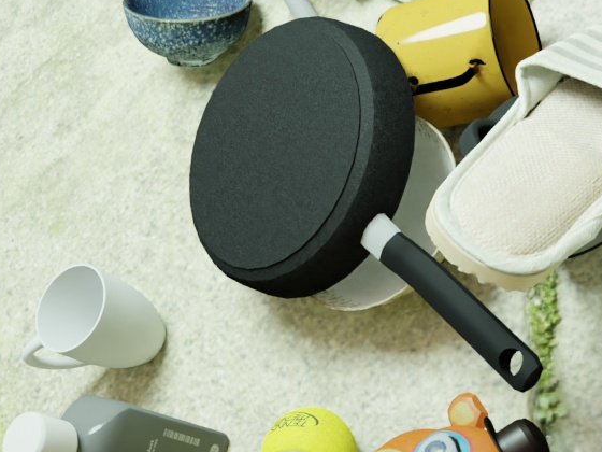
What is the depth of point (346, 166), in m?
0.631
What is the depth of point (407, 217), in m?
0.672
